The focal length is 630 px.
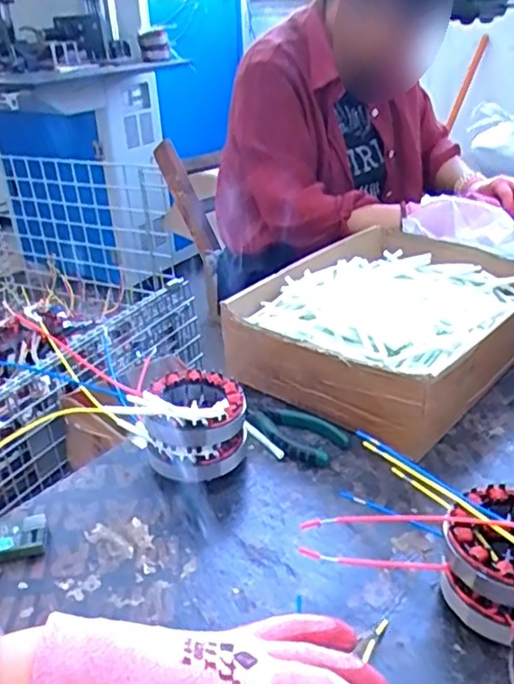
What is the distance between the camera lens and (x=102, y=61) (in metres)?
1.819

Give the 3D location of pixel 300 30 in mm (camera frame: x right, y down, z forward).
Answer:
(69, -491, 1000)

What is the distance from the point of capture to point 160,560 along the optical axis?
1.546 ft

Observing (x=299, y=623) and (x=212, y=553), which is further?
(x=212, y=553)

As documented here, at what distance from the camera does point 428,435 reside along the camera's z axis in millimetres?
558

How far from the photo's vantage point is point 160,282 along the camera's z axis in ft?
5.066

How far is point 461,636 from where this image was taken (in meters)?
0.408

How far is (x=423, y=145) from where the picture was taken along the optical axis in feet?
3.839

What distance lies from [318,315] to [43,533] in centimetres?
31.4

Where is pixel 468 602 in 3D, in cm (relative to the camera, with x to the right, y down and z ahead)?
(13.6, 16.7, 40.0)

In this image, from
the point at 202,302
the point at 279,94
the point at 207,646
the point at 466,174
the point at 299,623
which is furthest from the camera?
the point at 202,302

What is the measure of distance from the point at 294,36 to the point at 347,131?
0.182 meters

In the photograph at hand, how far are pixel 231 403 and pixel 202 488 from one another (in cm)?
7.6

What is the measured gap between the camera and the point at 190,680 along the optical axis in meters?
0.303

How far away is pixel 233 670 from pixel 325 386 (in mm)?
311

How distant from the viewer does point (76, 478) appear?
0.554 m

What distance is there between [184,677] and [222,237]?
3.358 feet

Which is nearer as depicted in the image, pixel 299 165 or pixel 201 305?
pixel 299 165

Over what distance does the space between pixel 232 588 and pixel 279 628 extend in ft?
0.310

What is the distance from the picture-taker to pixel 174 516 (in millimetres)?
513

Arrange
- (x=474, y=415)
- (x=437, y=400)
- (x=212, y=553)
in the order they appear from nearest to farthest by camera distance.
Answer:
(x=212, y=553), (x=437, y=400), (x=474, y=415)

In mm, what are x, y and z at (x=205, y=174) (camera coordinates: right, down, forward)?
(-105, -342, 1295)

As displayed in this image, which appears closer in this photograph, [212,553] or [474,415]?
[212,553]
